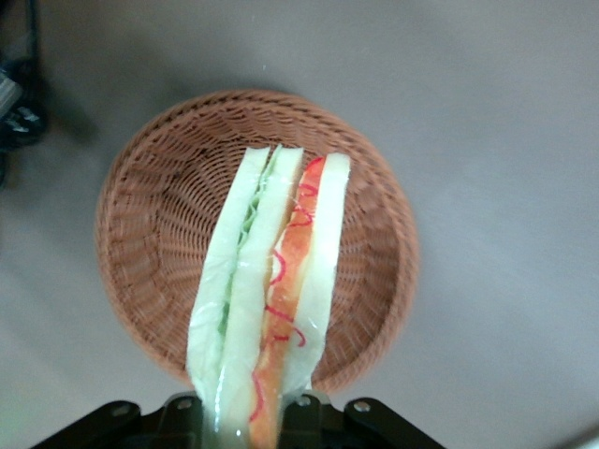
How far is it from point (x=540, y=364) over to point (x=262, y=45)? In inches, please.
About 16.2 inches.
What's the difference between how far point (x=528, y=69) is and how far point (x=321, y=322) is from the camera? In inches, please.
About 7.3 inches.
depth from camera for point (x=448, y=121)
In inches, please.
About 12.7 inches.
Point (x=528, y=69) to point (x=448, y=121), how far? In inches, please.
About 2.9 inches.
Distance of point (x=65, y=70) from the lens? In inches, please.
About 14.0 inches.
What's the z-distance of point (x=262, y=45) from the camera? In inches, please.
About 12.9 inches.
